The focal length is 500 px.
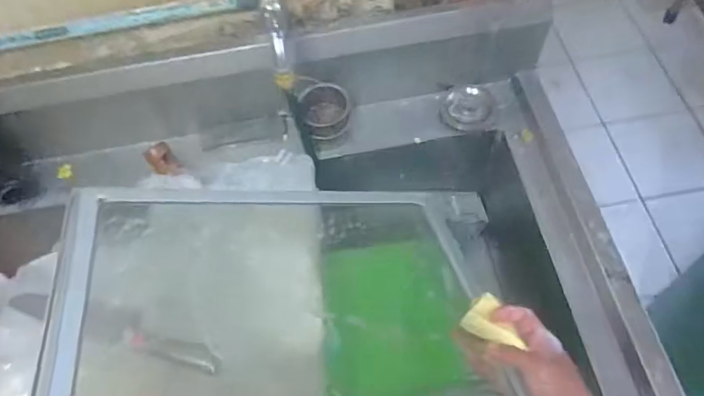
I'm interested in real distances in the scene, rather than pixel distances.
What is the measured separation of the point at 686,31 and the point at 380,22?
57.65 inches

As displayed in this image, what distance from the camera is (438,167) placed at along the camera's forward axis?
3.119 ft

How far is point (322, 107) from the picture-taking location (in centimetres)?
73.5

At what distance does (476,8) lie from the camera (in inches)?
26.16

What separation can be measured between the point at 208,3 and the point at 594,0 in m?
1.701

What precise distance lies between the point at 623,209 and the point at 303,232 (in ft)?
4.257

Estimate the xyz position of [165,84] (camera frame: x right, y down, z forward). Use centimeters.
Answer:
(-28.1, -17.1, 75.2)

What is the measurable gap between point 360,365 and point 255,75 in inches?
17.65

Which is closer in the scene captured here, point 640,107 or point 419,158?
point 419,158

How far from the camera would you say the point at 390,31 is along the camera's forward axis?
0.686m

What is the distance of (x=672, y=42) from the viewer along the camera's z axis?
63.91 inches

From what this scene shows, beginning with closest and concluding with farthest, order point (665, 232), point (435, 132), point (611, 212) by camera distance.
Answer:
point (435, 132) → point (665, 232) → point (611, 212)

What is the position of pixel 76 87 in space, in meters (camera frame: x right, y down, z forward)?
(-0.402, -0.161, 0.727)

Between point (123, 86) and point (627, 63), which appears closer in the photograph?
point (123, 86)

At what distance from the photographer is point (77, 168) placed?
785 millimetres

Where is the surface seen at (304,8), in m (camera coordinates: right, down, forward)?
(-0.062, -0.248, 0.650)

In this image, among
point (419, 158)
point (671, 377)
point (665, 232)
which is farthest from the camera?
point (665, 232)

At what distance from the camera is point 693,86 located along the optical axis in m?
1.552

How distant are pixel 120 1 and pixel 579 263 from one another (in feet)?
2.113

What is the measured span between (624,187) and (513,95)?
3.185ft

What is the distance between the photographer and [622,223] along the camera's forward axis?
60.71 inches

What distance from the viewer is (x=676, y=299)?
1203 mm

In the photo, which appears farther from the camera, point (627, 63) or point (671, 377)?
point (627, 63)
